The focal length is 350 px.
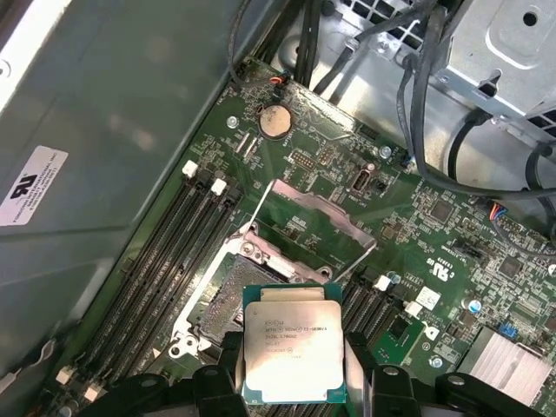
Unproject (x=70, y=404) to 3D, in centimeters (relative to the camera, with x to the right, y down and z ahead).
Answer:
(-13.4, 12.5, 22.2)

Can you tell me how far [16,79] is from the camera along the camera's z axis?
7.5 centimetres

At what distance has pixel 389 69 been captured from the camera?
23.8cm

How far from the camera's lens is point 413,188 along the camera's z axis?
0.737 feet

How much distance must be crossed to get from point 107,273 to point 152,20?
16.1 centimetres

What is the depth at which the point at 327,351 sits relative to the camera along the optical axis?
0.15 m

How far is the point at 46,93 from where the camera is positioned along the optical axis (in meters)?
0.10

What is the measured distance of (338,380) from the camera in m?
0.15

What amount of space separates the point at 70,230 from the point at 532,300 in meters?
0.28

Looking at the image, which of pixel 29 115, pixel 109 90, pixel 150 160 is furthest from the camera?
pixel 150 160

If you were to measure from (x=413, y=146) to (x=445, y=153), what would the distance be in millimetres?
62

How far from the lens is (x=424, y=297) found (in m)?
0.22

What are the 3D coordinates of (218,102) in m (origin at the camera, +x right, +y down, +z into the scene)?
(-0.037, -0.071, 0.224)

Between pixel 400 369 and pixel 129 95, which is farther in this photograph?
pixel 129 95

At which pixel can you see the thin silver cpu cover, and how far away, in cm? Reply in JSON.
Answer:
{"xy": [327, 203], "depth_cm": 22.3}

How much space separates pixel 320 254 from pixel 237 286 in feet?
0.19

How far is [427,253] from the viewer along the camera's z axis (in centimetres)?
22.5

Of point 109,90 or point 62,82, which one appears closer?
point 62,82
